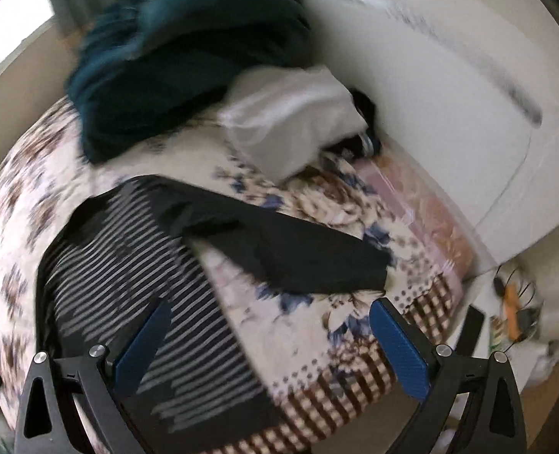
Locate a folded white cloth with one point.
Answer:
(291, 120)

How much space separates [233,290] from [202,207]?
0.148 metres

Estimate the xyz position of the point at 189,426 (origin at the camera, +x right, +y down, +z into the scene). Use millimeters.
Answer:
(-131, 297, 240)

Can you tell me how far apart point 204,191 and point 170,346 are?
0.870ft

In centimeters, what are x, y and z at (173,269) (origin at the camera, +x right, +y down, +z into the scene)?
(-16.6, 6.7, 34.4)

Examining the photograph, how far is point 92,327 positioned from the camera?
298 mm

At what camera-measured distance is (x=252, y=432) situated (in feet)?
0.795

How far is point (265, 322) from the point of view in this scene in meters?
0.314

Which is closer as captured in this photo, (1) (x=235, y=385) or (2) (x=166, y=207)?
(1) (x=235, y=385)

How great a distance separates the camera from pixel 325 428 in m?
0.247

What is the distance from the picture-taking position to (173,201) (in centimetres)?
39.3

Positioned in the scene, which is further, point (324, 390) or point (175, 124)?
point (175, 124)

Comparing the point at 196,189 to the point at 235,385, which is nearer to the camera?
the point at 235,385

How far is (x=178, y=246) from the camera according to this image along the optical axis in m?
0.361

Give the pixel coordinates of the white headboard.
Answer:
(445, 97)

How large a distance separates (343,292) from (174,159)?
1.369 ft

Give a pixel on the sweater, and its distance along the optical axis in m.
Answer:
[134,285], 0.330 m

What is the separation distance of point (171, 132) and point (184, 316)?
41.9 cm

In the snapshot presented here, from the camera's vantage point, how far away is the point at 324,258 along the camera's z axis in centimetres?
35.4

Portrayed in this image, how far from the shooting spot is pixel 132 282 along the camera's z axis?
13.08 inches
